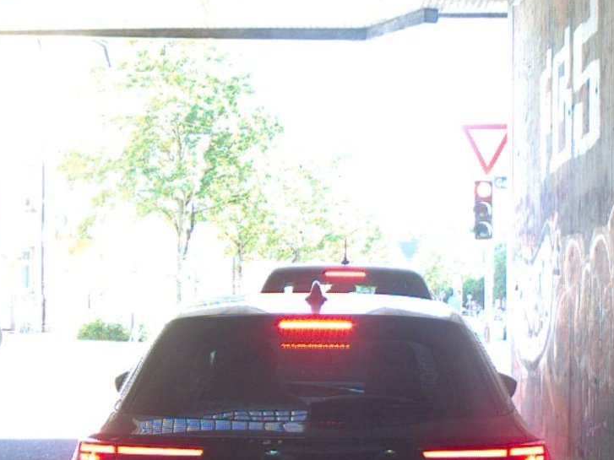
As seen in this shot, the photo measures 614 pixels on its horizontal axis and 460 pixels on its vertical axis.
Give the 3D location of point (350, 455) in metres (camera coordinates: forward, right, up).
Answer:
(4.22, 0.14, -0.67)

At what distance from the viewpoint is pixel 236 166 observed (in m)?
56.8

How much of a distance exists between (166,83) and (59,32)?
37879mm

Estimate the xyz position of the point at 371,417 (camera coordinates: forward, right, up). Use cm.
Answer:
(437, 21, -58)

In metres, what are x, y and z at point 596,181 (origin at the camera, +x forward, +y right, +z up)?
(10.97, 2.35, 0.38)

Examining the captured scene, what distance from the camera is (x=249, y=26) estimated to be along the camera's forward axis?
17416 millimetres

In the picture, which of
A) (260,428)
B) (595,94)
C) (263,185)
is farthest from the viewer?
(263,185)

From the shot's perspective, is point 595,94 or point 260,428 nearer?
point 260,428

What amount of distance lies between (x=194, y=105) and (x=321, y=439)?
52.3 metres

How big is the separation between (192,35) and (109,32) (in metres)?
1.05

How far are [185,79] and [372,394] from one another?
5102 centimetres

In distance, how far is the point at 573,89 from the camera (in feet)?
39.4

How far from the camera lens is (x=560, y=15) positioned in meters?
12.7

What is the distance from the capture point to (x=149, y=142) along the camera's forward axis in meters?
54.2

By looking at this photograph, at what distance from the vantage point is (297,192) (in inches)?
2643

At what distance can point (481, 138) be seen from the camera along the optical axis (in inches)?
774

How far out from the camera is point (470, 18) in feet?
55.4

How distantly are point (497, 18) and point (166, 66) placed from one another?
130 ft

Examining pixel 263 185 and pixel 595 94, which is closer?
pixel 595 94

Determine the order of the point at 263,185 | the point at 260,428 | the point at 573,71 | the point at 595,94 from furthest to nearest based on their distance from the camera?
1. the point at 263,185
2. the point at 573,71
3. the point at 595,94
4. the point at 260,428

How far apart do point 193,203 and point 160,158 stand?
260 centimetres

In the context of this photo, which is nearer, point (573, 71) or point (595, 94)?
point (595, 94)

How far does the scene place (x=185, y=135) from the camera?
54.8m
